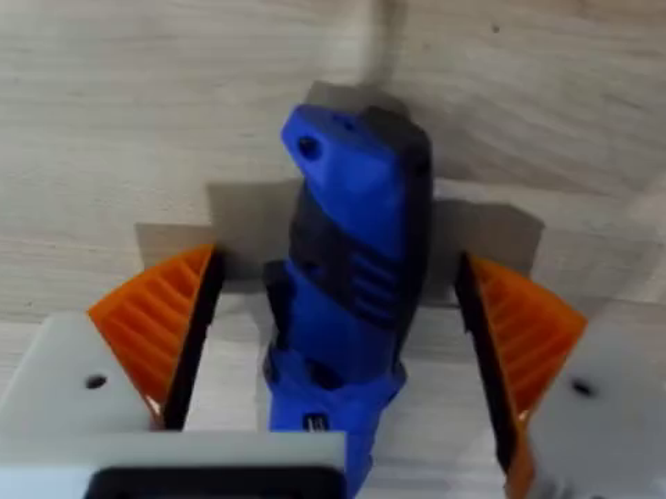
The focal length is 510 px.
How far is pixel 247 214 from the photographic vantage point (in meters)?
0.198

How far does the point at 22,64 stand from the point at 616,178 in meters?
0.212

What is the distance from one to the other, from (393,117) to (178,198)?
0.087 m

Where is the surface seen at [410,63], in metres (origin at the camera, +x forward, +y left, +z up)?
(0.166, -0.025, 0.062)

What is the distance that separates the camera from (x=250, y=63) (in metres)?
0.167

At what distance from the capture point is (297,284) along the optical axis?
194 mm

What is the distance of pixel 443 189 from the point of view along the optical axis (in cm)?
19.1

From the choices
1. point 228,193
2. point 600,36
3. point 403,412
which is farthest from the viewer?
point 403,412

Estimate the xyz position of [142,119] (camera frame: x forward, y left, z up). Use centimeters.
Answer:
(17.8, 6.7, 4.6)

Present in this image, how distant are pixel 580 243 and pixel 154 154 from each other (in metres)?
0.169

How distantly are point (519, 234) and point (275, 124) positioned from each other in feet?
0.344

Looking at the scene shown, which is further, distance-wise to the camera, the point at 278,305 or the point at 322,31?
the point at 278,305

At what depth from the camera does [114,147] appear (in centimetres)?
18.4

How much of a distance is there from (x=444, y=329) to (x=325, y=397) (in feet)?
0.205

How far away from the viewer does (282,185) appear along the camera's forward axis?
191 mm

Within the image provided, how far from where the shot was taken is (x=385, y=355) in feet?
0.657

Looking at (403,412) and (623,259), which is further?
(403,412)

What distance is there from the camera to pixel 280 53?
16.5 centimetres

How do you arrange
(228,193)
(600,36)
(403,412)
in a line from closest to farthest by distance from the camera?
(600,36), (228,193), (403,412)

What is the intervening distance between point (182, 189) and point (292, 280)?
54 millimetres

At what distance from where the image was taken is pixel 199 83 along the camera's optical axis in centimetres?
17.1

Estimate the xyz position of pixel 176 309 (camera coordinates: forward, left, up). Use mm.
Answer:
(168, 51, -20)

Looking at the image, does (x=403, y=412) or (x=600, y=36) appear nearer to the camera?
(x=600, y=36)
